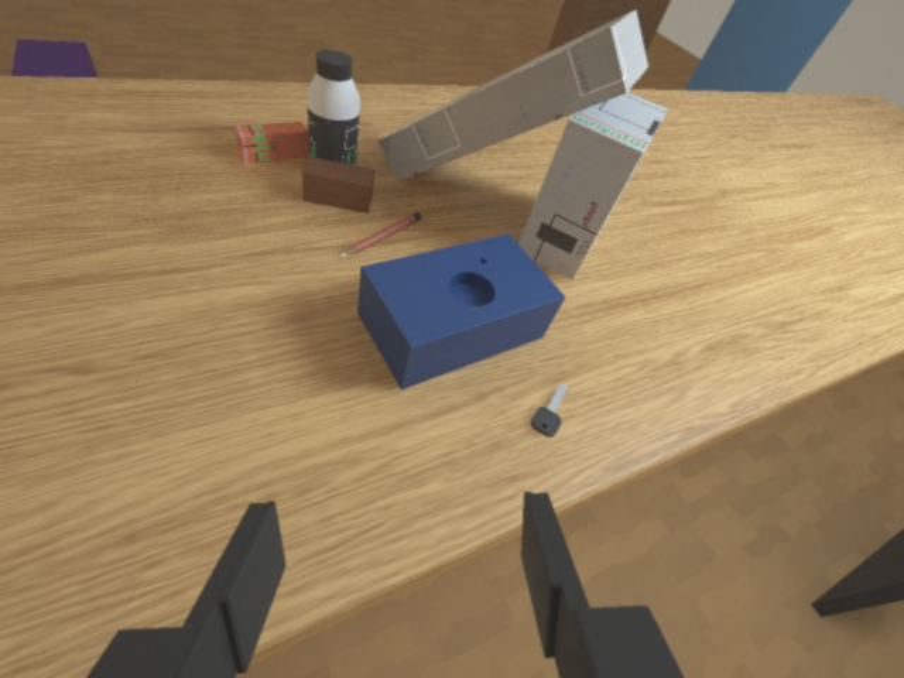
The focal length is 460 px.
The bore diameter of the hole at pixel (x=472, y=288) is 1.3 inches.
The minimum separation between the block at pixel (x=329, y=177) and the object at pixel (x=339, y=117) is 0.6 inches.
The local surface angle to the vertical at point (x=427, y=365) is 0 deg.
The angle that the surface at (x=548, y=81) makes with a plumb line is 0 deg.
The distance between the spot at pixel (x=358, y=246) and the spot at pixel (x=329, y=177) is 2.8 inches.
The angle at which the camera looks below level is 49 deg.
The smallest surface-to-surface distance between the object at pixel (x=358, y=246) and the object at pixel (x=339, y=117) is 3.2 inches.
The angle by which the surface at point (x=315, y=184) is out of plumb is 0 deg.
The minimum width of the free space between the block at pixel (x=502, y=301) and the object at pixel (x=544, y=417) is 1.7 inches.
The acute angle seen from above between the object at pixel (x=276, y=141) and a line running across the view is 32 deg.
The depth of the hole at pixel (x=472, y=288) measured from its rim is 0.5 inches.
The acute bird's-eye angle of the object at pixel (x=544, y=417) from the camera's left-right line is 59 deg.
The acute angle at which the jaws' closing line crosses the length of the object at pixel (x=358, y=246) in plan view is 48 deg.
